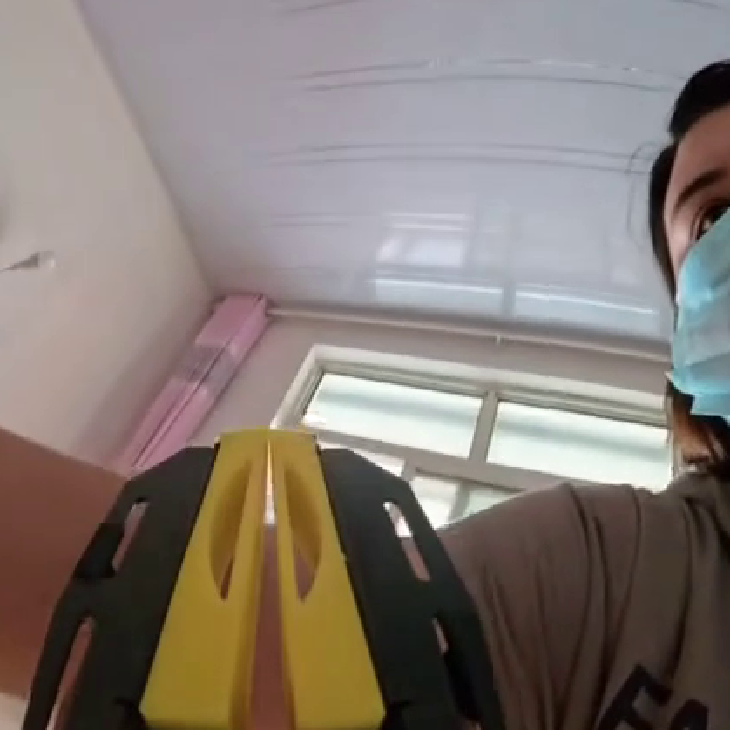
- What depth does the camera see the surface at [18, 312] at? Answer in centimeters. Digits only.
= 210.6
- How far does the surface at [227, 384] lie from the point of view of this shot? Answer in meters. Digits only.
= 3.250
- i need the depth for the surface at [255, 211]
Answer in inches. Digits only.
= 121.9
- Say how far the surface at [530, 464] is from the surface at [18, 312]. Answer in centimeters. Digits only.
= 301.3
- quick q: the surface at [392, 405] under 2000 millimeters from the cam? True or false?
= false
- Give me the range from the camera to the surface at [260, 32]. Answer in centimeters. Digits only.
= 225.5
